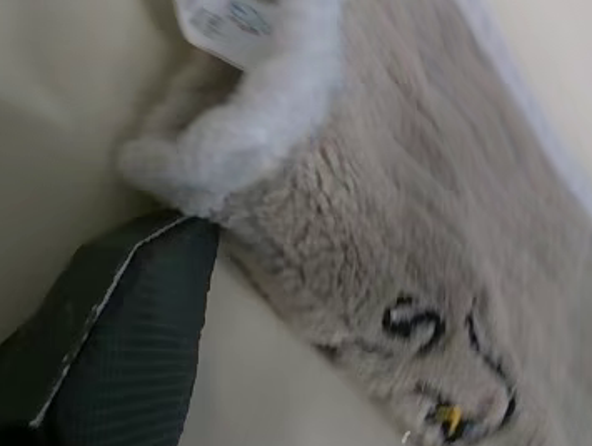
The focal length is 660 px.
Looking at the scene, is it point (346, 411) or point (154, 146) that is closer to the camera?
point (154, 146)

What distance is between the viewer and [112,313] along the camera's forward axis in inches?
2.70

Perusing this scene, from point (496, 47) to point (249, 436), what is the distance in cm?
11.8

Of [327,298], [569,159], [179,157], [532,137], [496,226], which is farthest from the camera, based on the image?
[569,159]

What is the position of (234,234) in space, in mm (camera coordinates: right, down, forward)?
(-8, 2, 96)

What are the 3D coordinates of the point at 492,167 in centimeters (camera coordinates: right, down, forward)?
(4.6, -1.3, 15.2)

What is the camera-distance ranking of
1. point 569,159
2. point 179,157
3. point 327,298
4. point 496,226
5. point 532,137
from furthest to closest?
point 569,159, point 532,137, point 496,226, point 327,298, point 179,157

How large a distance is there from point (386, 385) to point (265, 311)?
0.030 m

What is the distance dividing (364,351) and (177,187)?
0.048 metres

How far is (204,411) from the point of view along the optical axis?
0.094 meters

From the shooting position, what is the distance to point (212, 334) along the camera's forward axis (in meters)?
0.097

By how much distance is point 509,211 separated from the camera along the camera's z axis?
0.156m

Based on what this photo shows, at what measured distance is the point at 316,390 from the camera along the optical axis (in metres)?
0.110

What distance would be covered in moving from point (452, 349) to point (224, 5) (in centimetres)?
7.6

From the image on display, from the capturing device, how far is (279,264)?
102mm

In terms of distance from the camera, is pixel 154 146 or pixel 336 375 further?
pixel 336 375

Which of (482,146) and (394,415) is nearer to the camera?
(394,415)

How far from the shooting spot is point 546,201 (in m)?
0.175

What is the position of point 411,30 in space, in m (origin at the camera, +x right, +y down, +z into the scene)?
(0.023, -0.039, 0.130)

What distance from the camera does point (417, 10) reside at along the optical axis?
0.135 metres

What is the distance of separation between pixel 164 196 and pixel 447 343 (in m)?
0.066

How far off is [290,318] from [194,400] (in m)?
0.020

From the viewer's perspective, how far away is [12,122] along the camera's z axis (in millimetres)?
84
